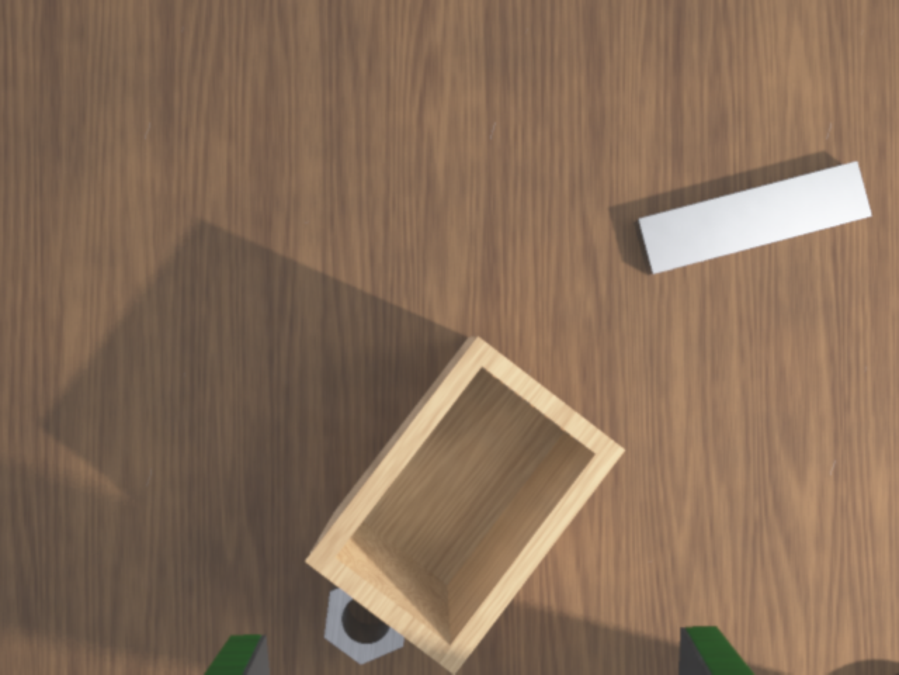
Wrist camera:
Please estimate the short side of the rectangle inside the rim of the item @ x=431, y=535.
6 centimeters
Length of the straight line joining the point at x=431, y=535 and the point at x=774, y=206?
24 centimeters
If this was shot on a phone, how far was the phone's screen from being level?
1°
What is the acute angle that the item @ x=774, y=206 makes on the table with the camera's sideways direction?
15°
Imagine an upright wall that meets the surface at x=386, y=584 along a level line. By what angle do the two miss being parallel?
0°
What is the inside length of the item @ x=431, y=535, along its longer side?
10 centimeters
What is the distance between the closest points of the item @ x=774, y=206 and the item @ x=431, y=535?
8 centimeters
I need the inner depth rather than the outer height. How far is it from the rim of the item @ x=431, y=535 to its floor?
6 centimeters
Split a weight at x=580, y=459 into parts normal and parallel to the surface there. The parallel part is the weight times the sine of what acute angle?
90°
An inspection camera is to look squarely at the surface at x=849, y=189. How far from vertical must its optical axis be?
0°
